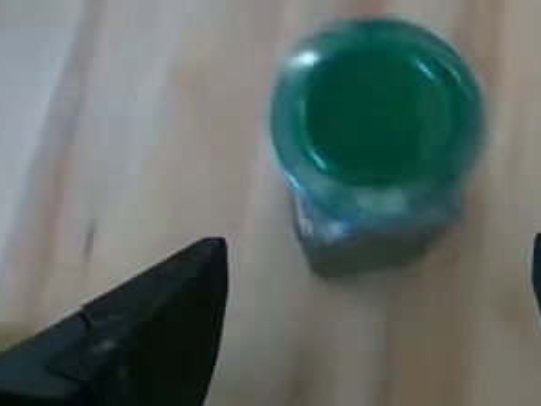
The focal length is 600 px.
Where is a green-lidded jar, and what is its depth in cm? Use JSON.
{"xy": [376, 122], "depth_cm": 12.2}
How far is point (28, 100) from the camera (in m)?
0.242
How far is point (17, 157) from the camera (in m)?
0.235
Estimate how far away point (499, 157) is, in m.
0.230
